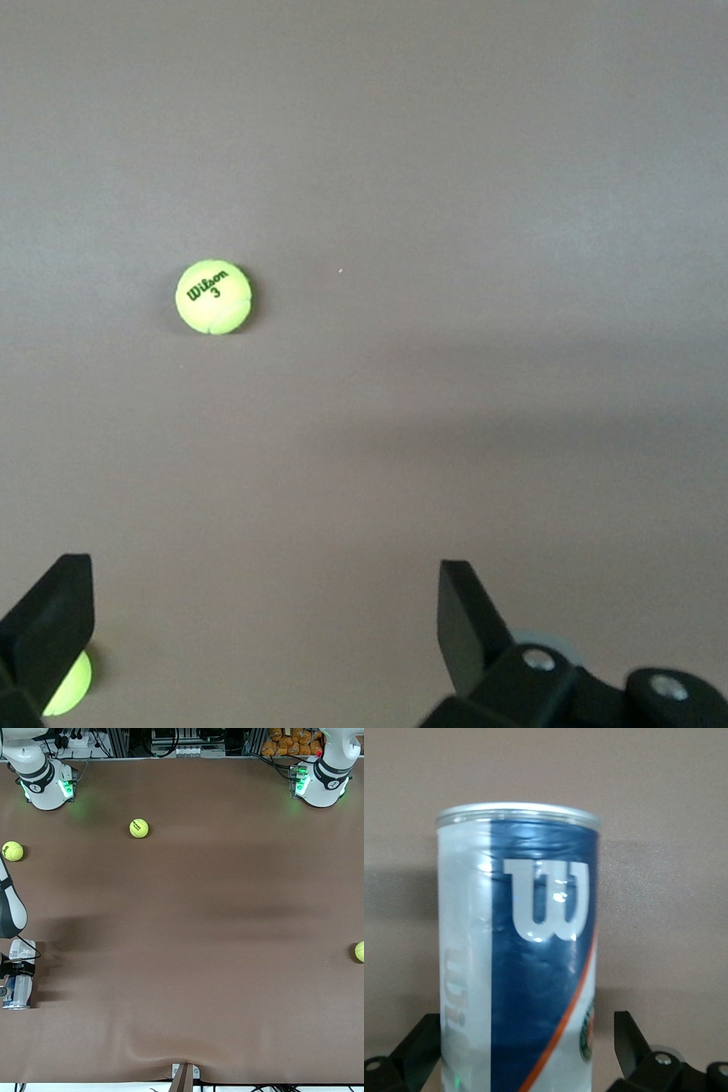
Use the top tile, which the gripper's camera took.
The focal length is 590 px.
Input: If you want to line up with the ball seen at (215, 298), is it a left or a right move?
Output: Confirmed: left.
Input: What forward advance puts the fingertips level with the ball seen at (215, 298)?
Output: Close to 14.3 inches.
